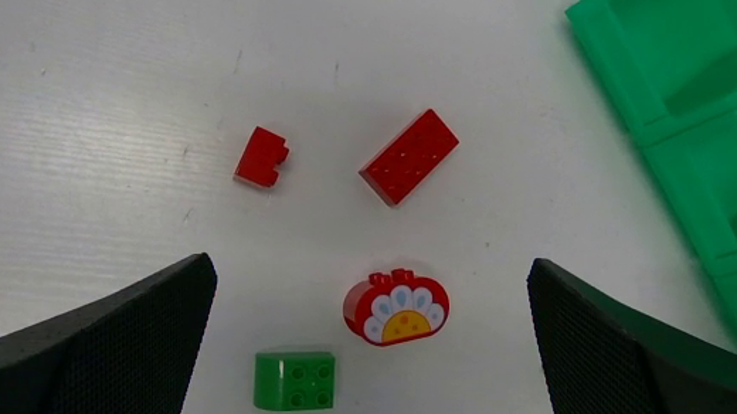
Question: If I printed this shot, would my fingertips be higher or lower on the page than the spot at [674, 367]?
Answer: Higher.

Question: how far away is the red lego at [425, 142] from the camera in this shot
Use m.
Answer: 0.369

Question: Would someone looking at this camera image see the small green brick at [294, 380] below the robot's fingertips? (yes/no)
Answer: Yes.

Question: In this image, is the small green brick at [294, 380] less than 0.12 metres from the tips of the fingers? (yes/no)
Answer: No.

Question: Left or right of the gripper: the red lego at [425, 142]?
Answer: right

